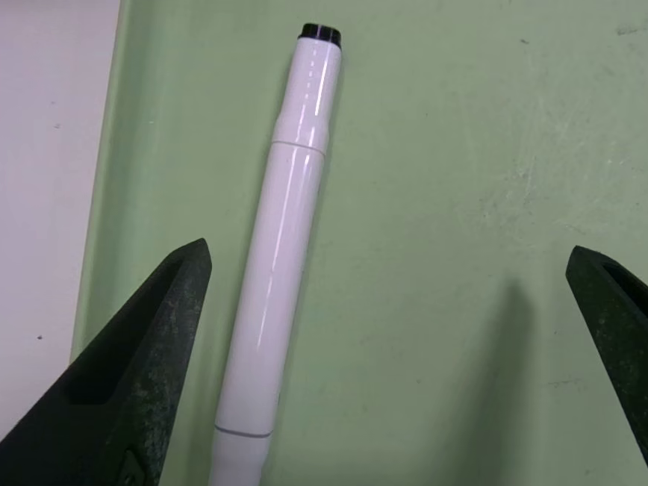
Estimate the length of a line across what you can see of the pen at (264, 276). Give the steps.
True span: about 1.6 cm
Edge pixels: (244, 273), (300, 283)
Span in pixels = sqrt((300 - 244)^2 + (283 - 273)^2) = 57 px
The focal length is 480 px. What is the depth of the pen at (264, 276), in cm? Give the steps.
Distance = focal length * true span / span in pixels = 480 * 1.6 / 57 = 13.5 cm
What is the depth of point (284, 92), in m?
0.139
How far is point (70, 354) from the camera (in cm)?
14.1
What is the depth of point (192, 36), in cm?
15.1
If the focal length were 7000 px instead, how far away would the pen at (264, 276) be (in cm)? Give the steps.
Distance = focal length * true span / span in pixels = 7000 * 1.6 / 57 = 196.5 cm
